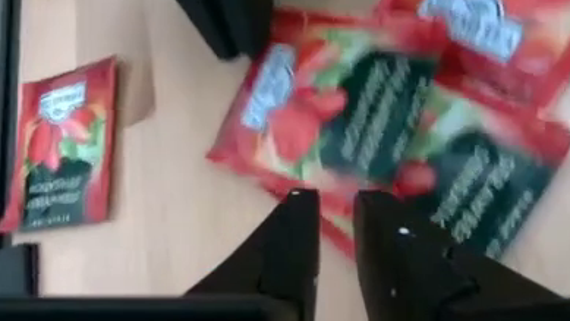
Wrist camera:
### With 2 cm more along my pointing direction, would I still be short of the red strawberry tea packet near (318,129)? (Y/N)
Y

